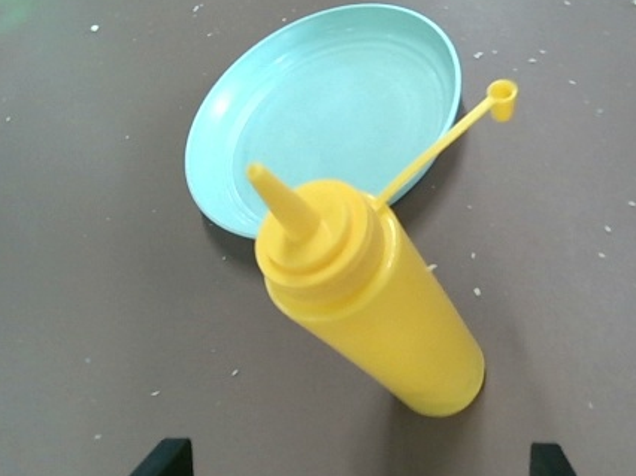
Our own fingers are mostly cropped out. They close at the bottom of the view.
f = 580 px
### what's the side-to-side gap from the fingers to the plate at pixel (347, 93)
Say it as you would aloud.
Three centimetres to the left.

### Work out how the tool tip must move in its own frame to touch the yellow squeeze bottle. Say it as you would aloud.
One centimetre to the left, five centimetres up and one centimetre forward.

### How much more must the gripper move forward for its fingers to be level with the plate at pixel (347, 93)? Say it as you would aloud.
Twenty-seven centimetres.

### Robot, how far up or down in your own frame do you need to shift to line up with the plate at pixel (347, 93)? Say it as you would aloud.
Fourteen centimetres up.

